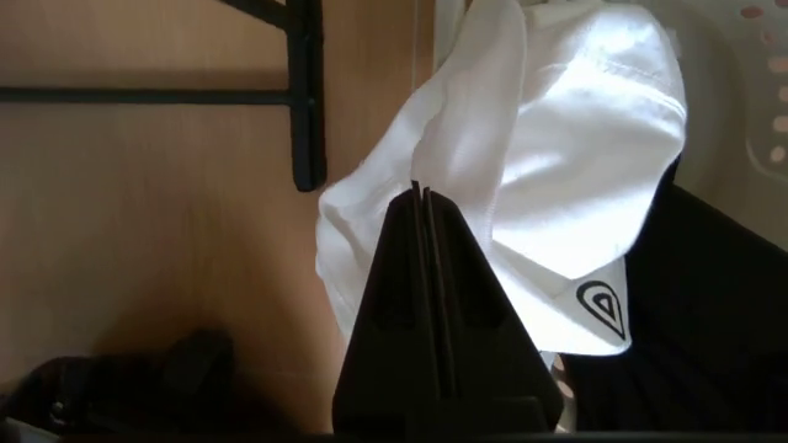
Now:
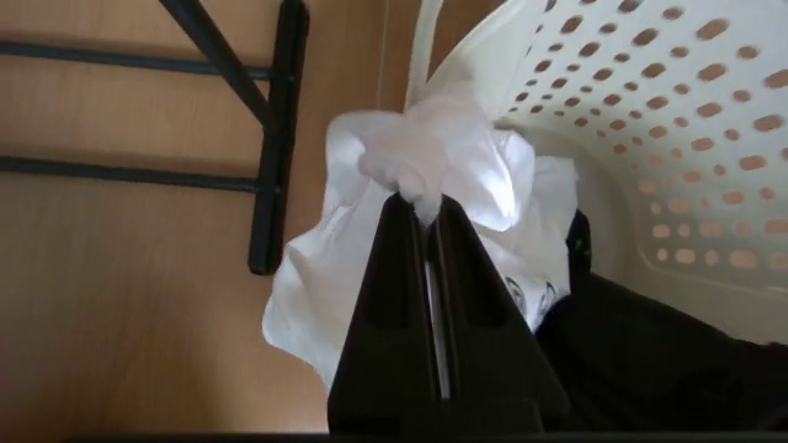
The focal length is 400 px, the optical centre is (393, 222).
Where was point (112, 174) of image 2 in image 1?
[143, 98]
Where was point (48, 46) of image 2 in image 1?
out of view
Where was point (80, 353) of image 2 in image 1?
[166, 266]
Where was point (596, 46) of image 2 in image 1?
out of view
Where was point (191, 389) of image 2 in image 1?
[264, 293]
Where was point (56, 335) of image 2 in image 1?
[141, 252]
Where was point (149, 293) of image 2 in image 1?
[209, 213]
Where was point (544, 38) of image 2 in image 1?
out of view
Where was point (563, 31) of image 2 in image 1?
out of view
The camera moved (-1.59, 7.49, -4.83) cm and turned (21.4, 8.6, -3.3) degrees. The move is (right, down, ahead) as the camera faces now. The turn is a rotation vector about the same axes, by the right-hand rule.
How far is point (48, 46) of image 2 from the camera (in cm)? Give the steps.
Match in image 1: out of view, so can't triangulate
Estimated depth ≈ 57.0 cm
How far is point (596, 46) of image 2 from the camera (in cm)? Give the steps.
Match in image 1: out of view, so can't triangulate
Estimated depth ≈ 39.9 cm
